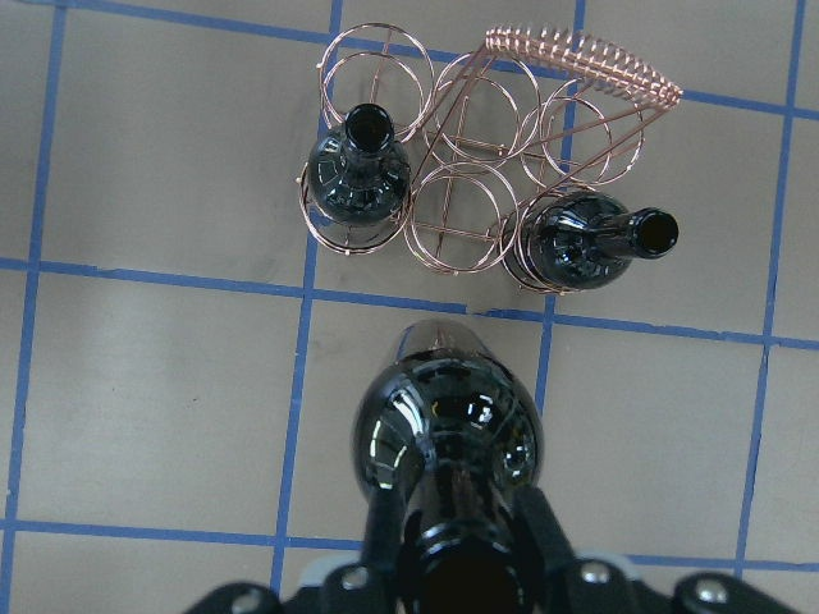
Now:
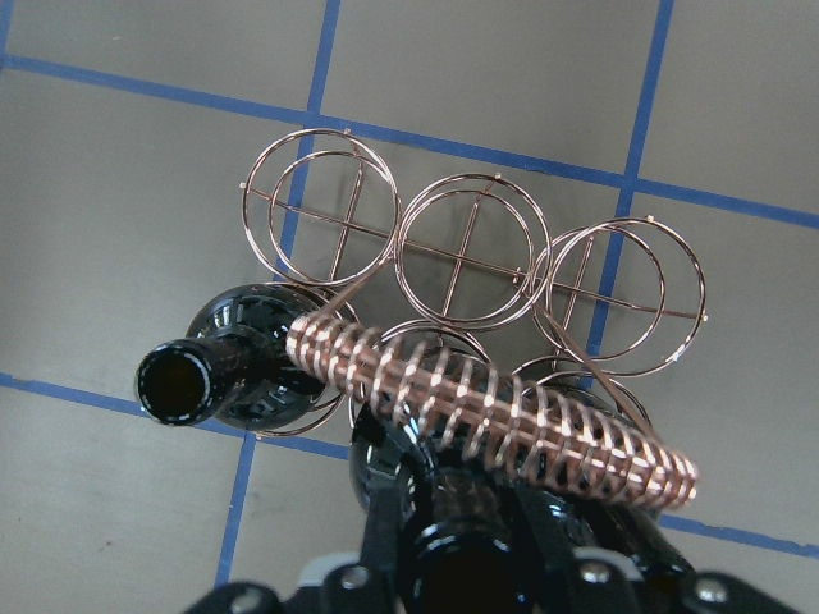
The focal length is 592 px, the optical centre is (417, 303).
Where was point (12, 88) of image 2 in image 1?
[77, 25]
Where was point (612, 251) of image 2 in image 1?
[567, 127]
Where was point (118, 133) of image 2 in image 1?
[174, 58]
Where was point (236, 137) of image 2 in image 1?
[273, 56]
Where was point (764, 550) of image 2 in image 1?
[695, 339]
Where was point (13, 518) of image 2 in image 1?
[107, 389]
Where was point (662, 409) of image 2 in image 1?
hidden
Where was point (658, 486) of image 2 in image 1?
[663, 97]
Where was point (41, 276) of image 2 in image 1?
[117, 181]
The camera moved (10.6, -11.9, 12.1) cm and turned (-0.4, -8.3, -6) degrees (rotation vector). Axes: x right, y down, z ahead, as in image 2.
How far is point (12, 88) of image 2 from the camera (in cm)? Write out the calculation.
Same point in image 1: (77, 25)
Lens distortion: small
Corrected for the turn = (77, 25) rotated by (0.4, 8.3, 6) degrees = (210, 10)
Shift in x = 210 − 12 = 198 px
Pixels from centre = 210 − 417 = -207 px
Depth = (focal length × move right − pixels from centre × move ahead) ÷ shift = (592 × 10.6 − (-207) × 12.1) ÷ 198 = (6275.2 − (-2504.7)) ÷ 198 = 8779.9 ÷ 198 = 44.3 cm
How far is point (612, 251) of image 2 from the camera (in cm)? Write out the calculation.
Same point in image 1: (567, 127)
Lens distortion: small
Corrected for the turn = (567, 127) rotated by (0.4, 8.3, 6) degrees = (682, 135)
Shift in y = 135 − 251 = -116 px
Pixels from centre = 135 − 303 = -168 px
Depth = (focal length × move down − pixels from centre × move ahead) ÷ shift = (592 × (-11.9) − (-168) × 12.1) ÷ (-116) = (-7044.8 − (-2032.8)) ÷ (-116) = -5012 ÷ (-116) = 43.2 cm
